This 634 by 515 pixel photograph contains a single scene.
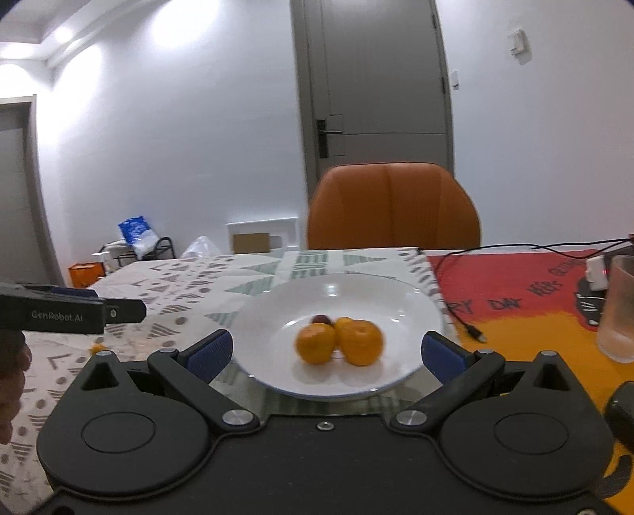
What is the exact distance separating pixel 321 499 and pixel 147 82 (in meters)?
2.302

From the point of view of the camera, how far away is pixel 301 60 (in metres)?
1.437

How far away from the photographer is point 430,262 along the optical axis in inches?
19.31

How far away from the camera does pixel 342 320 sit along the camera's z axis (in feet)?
0.961

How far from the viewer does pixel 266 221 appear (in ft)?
5.786

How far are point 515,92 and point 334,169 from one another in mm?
759

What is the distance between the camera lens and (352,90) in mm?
1487

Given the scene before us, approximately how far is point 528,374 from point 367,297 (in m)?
0.278

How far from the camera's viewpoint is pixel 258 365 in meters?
0.247

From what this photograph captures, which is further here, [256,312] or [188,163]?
[188,163]

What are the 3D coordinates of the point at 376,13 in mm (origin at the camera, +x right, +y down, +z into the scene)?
(306, -1494, 1294)

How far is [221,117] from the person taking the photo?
1585mm

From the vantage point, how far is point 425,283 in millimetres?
374

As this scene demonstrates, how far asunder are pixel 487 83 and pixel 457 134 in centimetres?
49.8

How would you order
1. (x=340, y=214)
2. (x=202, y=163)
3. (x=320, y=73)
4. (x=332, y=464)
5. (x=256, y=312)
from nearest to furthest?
(x=332, y=464) < (x=256, y=312) < (x=340, y=214) < (x=320, y=73) < (x=202, y=163)

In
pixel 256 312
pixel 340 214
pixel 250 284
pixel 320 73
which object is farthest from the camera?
pixel 320 73

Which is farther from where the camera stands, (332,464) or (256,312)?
(256,312)

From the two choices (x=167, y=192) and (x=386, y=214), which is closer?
(x=386, y=214)

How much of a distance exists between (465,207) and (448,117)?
109.1 centimetres

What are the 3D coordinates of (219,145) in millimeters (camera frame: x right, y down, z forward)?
(-656, -717, 1649)

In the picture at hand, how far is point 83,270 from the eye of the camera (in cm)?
188.0

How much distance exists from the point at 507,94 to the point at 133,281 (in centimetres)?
132.3

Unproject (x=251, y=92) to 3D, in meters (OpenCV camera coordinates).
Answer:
(-0.442, -1.009, 1.525)
